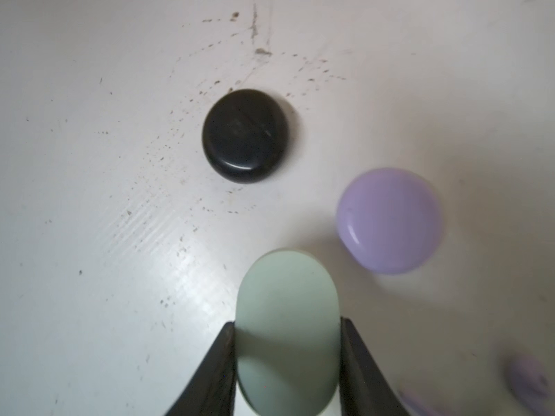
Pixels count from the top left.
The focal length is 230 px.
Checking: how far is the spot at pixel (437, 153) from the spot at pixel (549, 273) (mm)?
~78 mm
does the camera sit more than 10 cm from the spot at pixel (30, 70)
Yes
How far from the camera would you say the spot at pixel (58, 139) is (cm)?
Somewhere near 16.0 cm.
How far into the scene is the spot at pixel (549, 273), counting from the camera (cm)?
Looks like 11.3 cm.
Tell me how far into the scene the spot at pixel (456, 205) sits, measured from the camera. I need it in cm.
Estimated at 12.2 cm.
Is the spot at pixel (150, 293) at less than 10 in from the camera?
Yes
